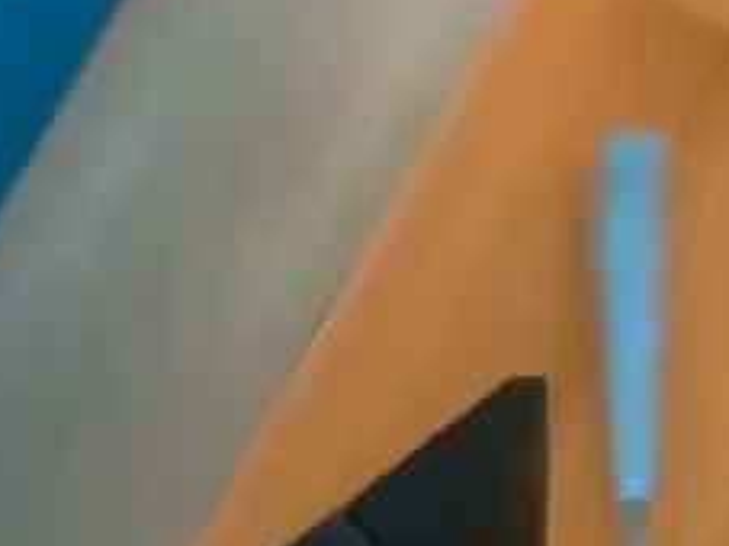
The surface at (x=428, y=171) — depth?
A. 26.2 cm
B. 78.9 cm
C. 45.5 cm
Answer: A
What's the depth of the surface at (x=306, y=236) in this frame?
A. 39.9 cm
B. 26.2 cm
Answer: B
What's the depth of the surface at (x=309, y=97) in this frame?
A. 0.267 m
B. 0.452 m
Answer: A
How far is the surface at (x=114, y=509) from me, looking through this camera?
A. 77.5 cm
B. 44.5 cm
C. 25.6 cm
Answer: C
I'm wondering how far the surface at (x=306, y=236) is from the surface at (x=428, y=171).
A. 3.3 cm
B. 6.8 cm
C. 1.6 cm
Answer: A
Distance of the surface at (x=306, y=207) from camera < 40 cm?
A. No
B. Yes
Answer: B
